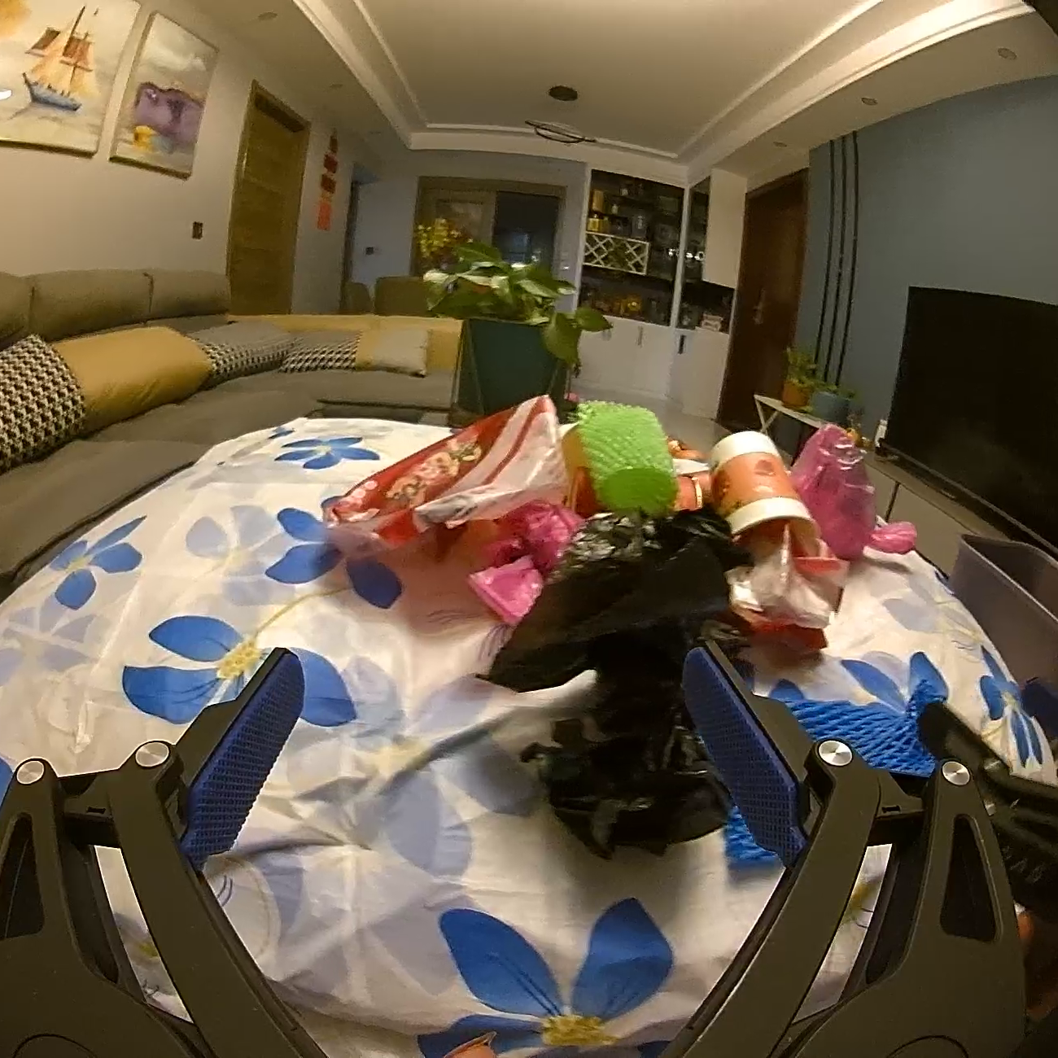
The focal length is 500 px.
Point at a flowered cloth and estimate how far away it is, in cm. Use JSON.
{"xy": [406, 883], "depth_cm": 12.7}
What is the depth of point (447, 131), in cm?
380.1
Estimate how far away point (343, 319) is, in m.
2.232
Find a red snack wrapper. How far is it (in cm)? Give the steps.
Pixel: (500, 465)
Edge pixels: (328, 508), (561, 446)
Size in pixels = √((561 − 328)² + (508 − 446)²) = 241 px
True size ≈ 13.9 cm
Depth = focal length × true size ÷ size in pixels = 500 × 13.9 ÷ 241 = 28.8 cm
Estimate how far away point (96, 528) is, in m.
0.276
